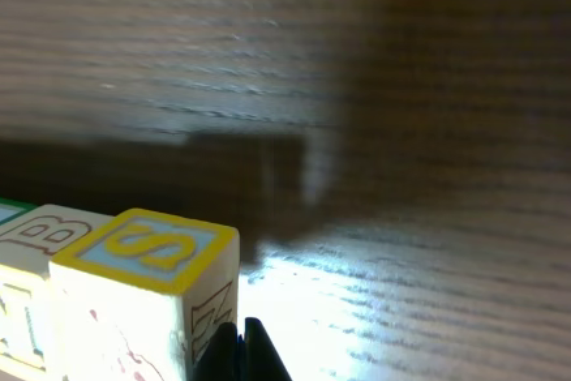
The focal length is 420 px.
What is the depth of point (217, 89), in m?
0.102
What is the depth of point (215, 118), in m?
0.105
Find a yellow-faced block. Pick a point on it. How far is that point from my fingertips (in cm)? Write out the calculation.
Where the fingertips would meet: at (227, 356), depth ≈ 9.5 cm
Yellow-faced block: at (146, 274), depth ≈ 8.3 cm
Forward = object depth − fingertip depth = 8.3 − 9.5 = -1.2 cm
Right of the fingertips ≈ -1.6 cm
Down from the fingertips ≈ -2.0 cm
Straight-line distance = √(forward² + right² + down²) = √((-1.2)² + (-1.6)² + (-2.0)²) = 2.8 cm
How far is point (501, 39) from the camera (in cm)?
8.2
